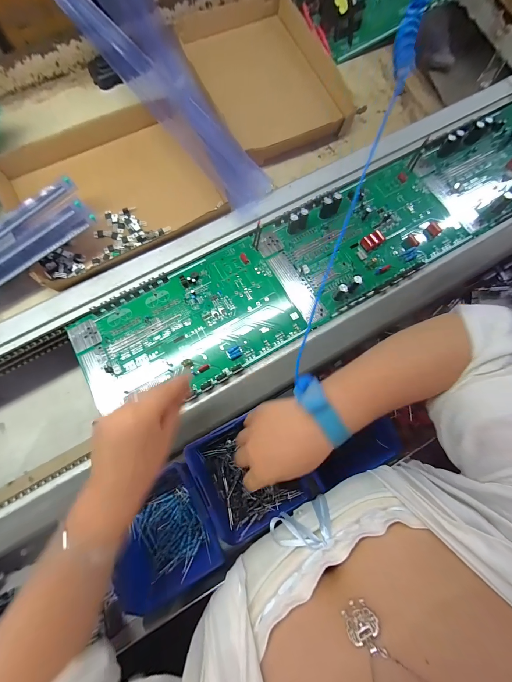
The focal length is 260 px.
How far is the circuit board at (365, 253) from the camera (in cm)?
40.1
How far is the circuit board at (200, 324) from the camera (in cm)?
37.6
